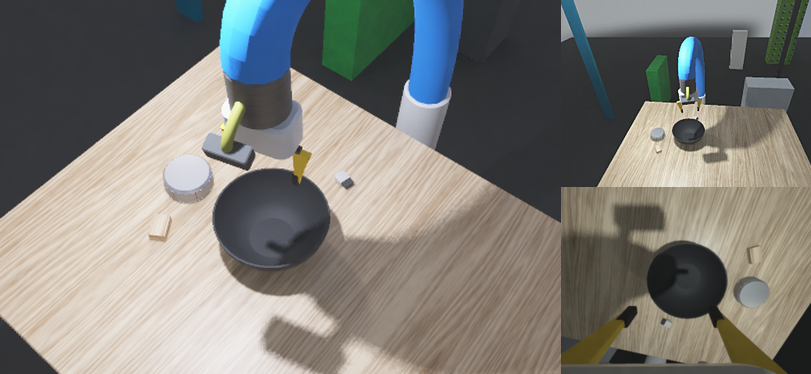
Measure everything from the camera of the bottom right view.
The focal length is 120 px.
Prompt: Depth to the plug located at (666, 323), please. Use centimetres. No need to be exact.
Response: 37 cm.

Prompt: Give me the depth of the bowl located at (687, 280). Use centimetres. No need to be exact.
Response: 34 cm.

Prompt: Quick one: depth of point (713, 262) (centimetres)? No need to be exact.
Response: 29 cm.

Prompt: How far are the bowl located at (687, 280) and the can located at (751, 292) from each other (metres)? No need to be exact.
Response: 0.18 m.

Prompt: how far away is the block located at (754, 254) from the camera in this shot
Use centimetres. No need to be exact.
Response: 30 cm.

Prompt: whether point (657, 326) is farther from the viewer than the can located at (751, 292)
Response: Yes.

